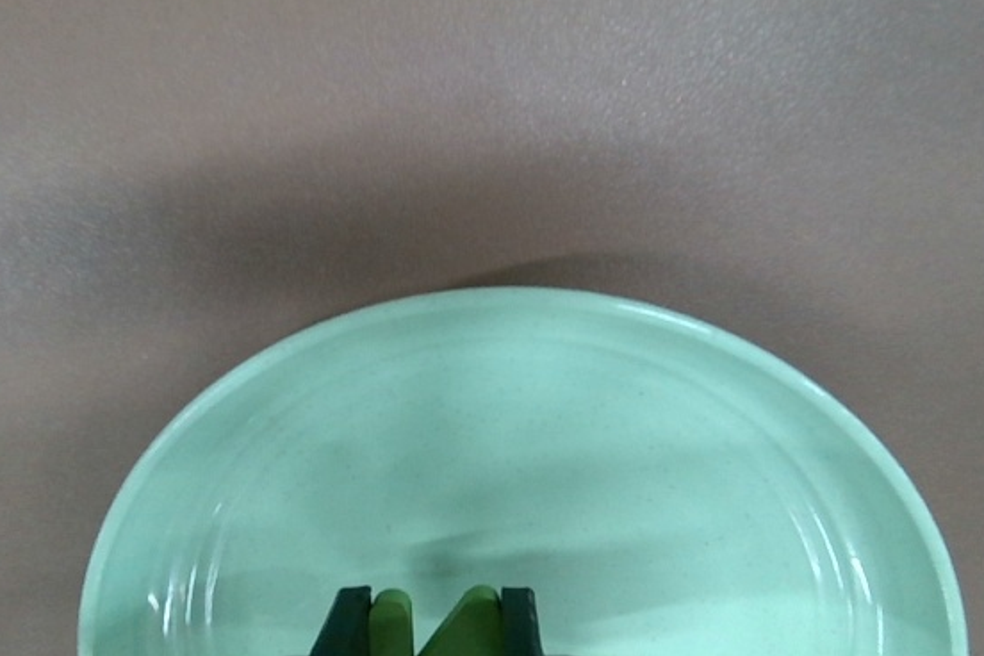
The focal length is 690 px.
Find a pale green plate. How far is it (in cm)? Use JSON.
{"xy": [608, 455], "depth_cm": 15.8}
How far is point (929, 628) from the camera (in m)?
0.15
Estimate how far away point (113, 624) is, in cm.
15.6
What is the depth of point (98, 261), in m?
0.16
